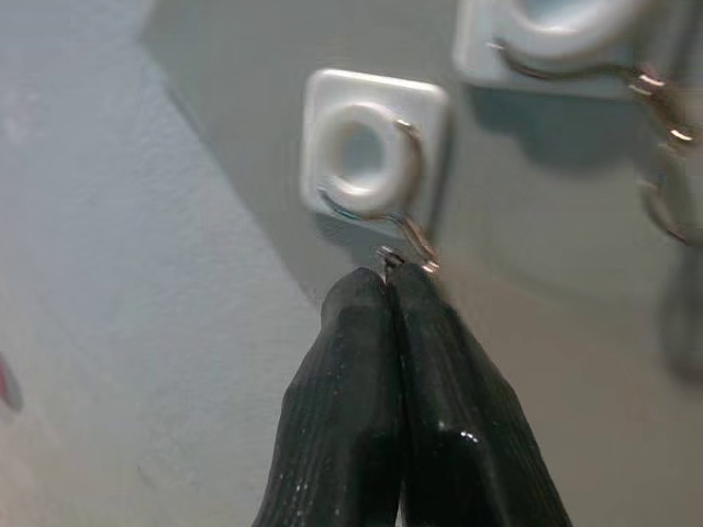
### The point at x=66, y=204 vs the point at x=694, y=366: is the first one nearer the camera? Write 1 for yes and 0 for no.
0

